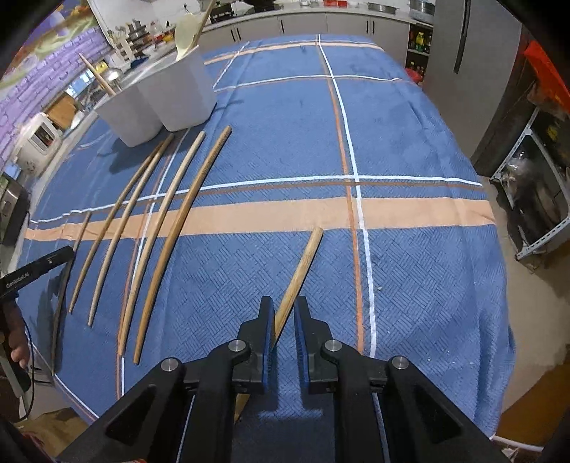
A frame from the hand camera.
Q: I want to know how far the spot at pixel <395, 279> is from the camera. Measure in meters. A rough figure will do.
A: Around 0.12 m.
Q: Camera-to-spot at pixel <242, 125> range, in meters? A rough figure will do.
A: It's 0.21 m away.
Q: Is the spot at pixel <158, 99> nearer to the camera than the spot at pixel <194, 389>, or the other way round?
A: The spot at pixel <194, 389> is nearer the lens.
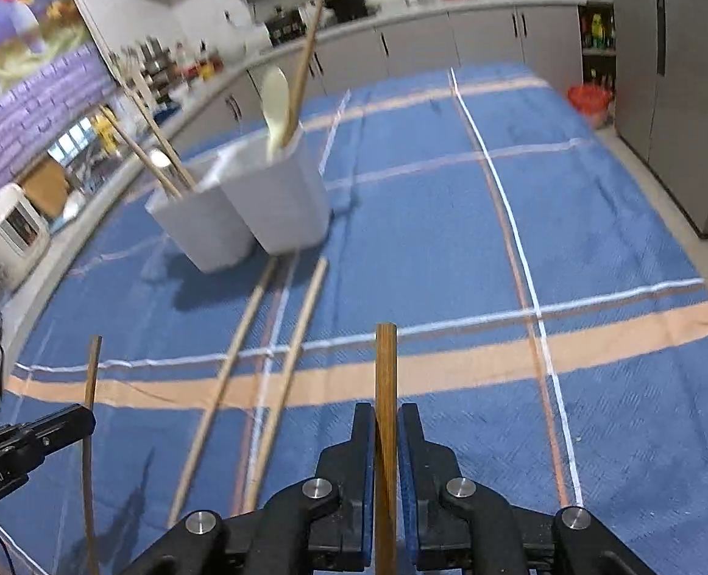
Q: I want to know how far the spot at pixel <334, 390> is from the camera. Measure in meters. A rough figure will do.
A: Around 0.23 m.
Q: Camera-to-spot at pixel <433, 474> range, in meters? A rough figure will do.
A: It's 0.08 m away.
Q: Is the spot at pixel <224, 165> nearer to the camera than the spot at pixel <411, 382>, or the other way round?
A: The spot at pixel <411, 382> is nearer the lens.
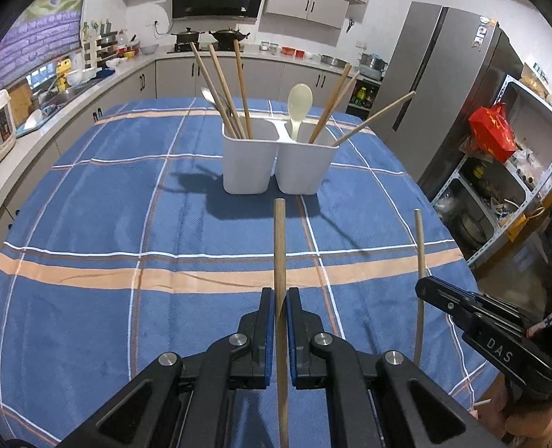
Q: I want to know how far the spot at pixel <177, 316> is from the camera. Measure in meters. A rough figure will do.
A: Around 0.20 m.
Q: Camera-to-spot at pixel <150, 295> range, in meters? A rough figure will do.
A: It's 0.20 m away.
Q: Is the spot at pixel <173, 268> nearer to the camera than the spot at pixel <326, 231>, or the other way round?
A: The spot at pixel <173, 268> is nearer the lens.
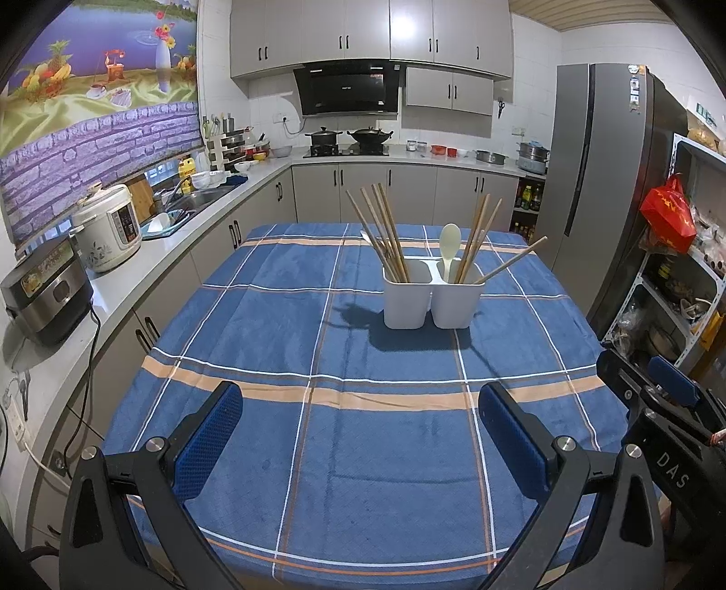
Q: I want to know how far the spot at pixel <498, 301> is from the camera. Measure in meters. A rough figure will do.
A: Around 0.50 m.
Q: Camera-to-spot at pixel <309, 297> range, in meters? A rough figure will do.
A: It's 0.51 m away.
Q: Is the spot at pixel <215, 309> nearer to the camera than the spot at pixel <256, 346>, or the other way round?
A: The spot at pixel <256, 346> is nearer the lens.
